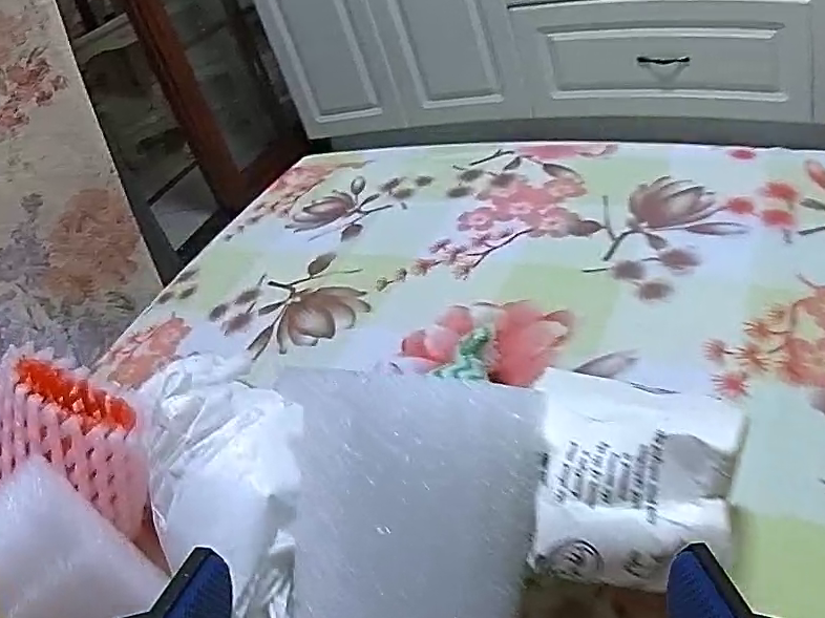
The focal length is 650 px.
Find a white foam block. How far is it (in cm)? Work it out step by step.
Location: (420, 475)
Opposite edges: (296, 556), (530, 540)
Size in the image = sqrt((530 - 296)^2 + (556 - 540)^2) = 235 px
Actual size: about 5.7 cm
Depth = focal length * actual size / size in the image = 650 * 5.7 / 235 = 15.8 cm
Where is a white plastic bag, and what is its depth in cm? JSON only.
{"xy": [221, 442], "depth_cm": 18.5}
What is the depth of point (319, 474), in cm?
14.2
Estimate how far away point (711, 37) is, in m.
1.260
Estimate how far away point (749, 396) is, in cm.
21.9
